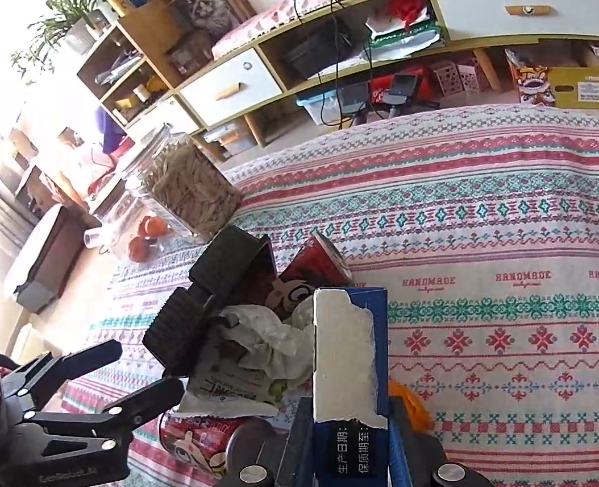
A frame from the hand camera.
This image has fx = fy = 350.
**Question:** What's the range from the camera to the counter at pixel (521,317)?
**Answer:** About 7.4 inches from the camera.

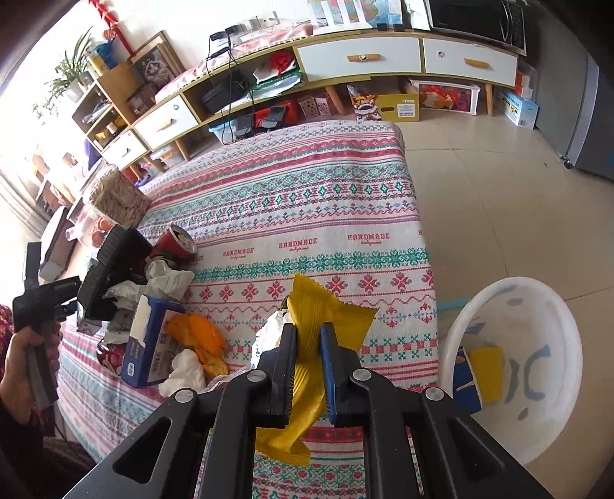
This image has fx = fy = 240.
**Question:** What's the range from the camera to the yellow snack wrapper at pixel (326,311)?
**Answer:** About 5.1 inches from the camera.

